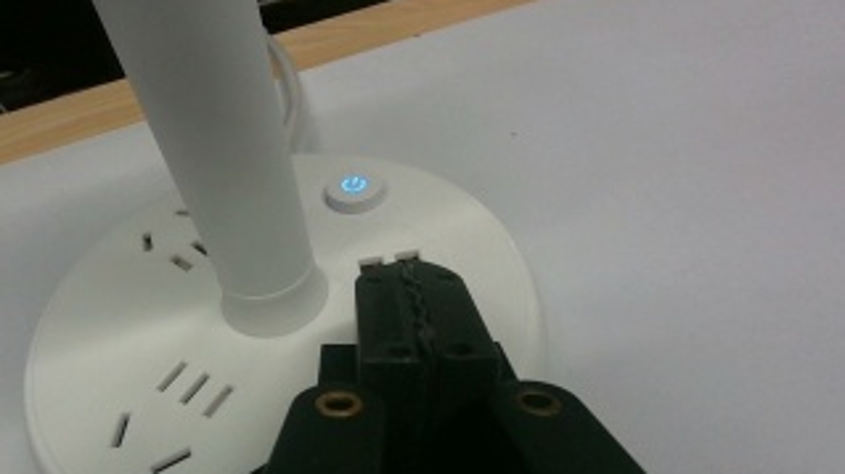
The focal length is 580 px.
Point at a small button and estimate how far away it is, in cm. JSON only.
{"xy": [356, 189], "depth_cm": 15.1}
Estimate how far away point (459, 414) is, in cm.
7.8
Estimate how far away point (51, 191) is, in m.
0.228
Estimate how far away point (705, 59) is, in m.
0.232
